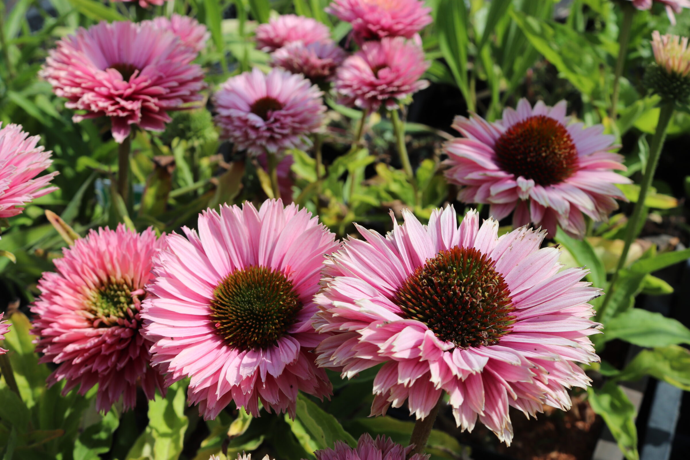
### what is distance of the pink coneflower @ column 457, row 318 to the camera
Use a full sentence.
The distance from the camera to the pink coneflower @ column 457, row 318 is 19.5 centimeters.

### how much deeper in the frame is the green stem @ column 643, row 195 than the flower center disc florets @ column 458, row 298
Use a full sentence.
The distance from the camera to the green stem @ column 643, row 195 exceeds that to the flower center disc florets @ column 458, row 298 by 9.8 centimeters.

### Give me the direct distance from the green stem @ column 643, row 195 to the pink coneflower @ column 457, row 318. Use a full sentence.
The distance from the green stem @ column 643, row 195 to the pink coneflower @ column 457, row 318 is 14.7 centimeters.

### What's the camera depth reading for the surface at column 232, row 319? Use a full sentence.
Looking through the camera, the surface at column 232, row 319 is about 21.3 centimeters away.

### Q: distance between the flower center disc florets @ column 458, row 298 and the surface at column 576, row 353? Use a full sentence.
From the flower center disc florets @ column 458, row 298 to the surface at column 576, row 353 it is 3.7 centimeters.

